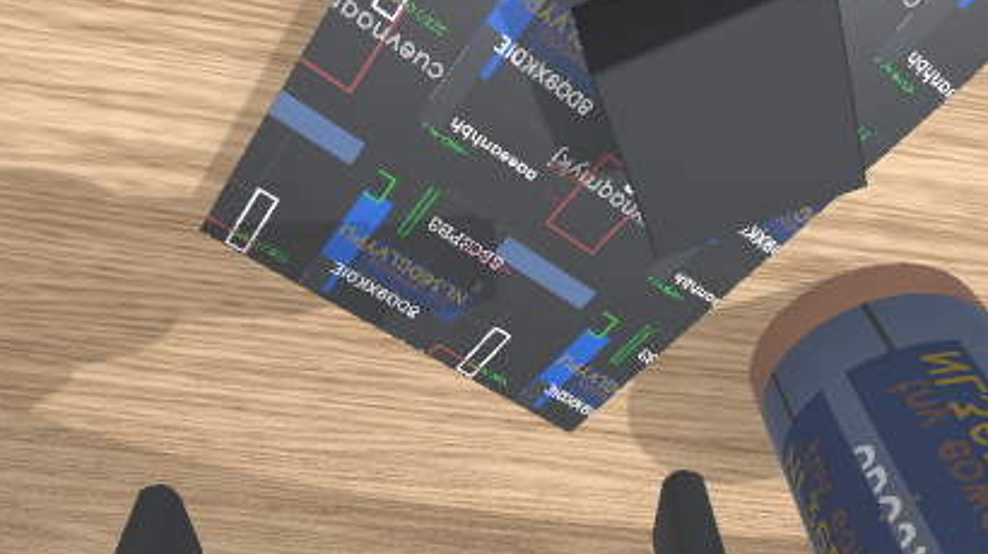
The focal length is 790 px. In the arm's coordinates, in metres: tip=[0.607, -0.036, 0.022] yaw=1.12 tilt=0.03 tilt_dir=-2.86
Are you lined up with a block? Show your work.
Block: at (726, 87)
Spot straight below the gripper: (448, 231)
Error right in the image ~ 0.052 m
Error up in the image ~ 0.051 m
Image right, in the arm's axes = (cos(yaw), sin(yaw)) = (cos(1.12), sin(1.12)) = (0.436, 0.900)
Image up, in the arm's axes = (-sin(yaw), cos(yaw)) = (-0.900, 0.436)
Move = error right * image right + error up * image up = 0.052 * (0.436, 0.900) + 0.051 * (-0.900, 0.436) = (-0.023, 0.069) m
Goal = tip + move = (0.607, -0.036) + (-0.023, 0.069) = (0.584, 0.033) m
Length of the move = sqrt((-0.023)**2 + 0.069**2) = 0.073 m
Lined up (within 0.02 m)? 0.073 >= 0.02, so no
